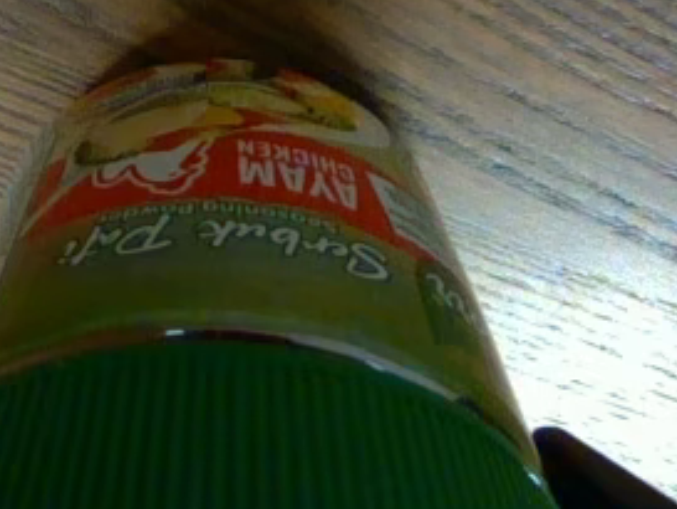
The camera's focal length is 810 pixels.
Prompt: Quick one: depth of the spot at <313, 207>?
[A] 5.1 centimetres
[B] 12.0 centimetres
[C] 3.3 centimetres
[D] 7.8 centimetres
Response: D

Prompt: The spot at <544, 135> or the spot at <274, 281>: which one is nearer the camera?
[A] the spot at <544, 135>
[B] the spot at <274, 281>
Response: B

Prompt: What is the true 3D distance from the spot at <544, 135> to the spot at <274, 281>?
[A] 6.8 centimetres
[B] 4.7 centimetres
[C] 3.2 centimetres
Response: A

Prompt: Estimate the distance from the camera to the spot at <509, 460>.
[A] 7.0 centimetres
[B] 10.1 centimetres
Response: A

